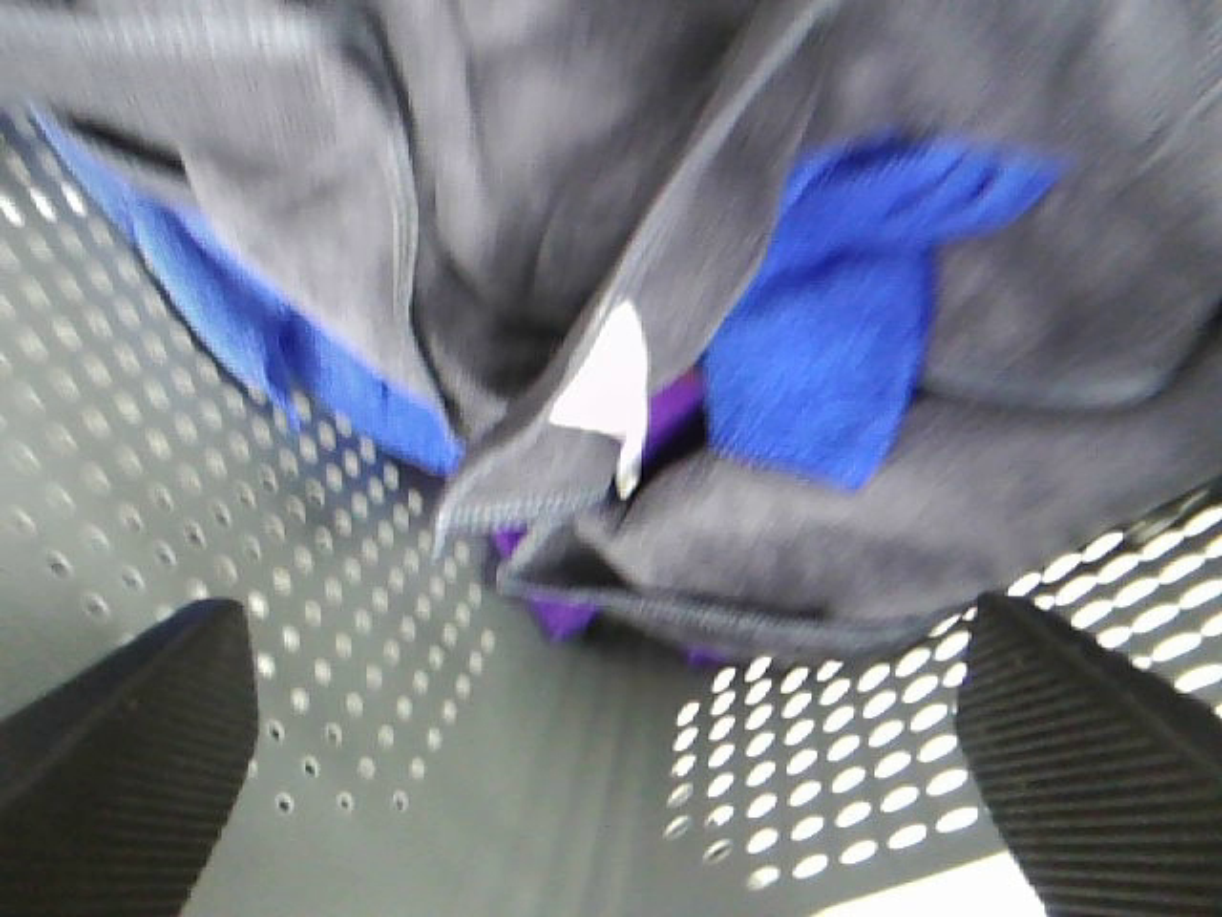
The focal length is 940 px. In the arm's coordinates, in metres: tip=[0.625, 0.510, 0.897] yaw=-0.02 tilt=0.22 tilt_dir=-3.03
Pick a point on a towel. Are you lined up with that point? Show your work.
Towel: at (552, 151)
Going straight down, the gripper lands at: (700, 386)
Gap right in the picture ~ -0.033 m
Gap up in the picture ~ 0.051 m
Picture right, in the arm's axes = (cos(yaw), sin(yaw)) = (cos(-0.02), sin(-0.02)) = (1.000, -0.020)
Picture up, in the arm's axes = (-sin(yaw), cos(yaw)) = (0.020, 1.000)
Move = gap right * picture right + gap up * picture up = -0.033 * (1.000, -0.020) + 0.051 * (0.020, 1.000) = (-0.032, 0.052) m
New position = tip + move = (0.625, 0.510) + (-0.032, 0.052) = (0.593, 0.562) m
Distance to move = sqrt((-0.032)**2 + 0.052**2) = 0.061 m
Lined up (within 0.02 m)? 0.061 >= 0.02, so no
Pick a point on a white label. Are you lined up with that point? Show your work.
White label: at (608, 373)
Going straight down, the gripper lands at: (700, 386)
Gap right in the picture ~ -0.012 m
Gap up in the picture ~ 0.019 m
Picture right, in the arm's axes = (cos(yaw), sin(yaw)) = (cos(-0.02), sin(-0.02)) = (1.000, -0.020)
Picture up, in the arm's axes = (-sin(yaw), cos(yaw)) = (0.020, 1.000)
Move = gap right * picture right + gap up * picture up = -0.012 * (1.000, -0.020) + 0.019 * (0.020, 1.000) = (-0.012, 0.019) m
New position = tip + move = (0.625, 0.510) + (-0.012, 0.019) = (0.613, 0.529) m
Distance to move = sqrt((-0.012)**2 + 0.019**2) = 0.022 m
Lined up (within 0.02 m)? 0.022 >= 0.02, so no
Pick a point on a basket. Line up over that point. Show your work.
Basket: at (153, 438)
Going straight down, the gripper lands at: (700, 386)
Gap right in the picture ~ -0.115 m
Gap up in the picture ~ -0.010 m
Picture right, in the arm's axes = (cos(yaw), sin(yaw)) = (cos(-0.02), sin(-0.02)) = (1.000, -0.020)
Picture up, in the arm's axes = (-sin(yaw), cos(yaw)) = (0.020, 1.000)
Move = gap right * picture right + gap up * picture up = -0.115 * (1.000, -0.020) + (-0.010) * (0.020, 1.000) = (-0.115, -0.008) m
New position = tip + move = (0.625, 0.510) + (-0.115, -0.008) = (0.510, 0.502) m
Distance to move = sqrt((-0.115)**2 + (-0.008)**2) = 0.115 m
Already lined up (within 0.02 m)? 0.115 >= 0.02, so no
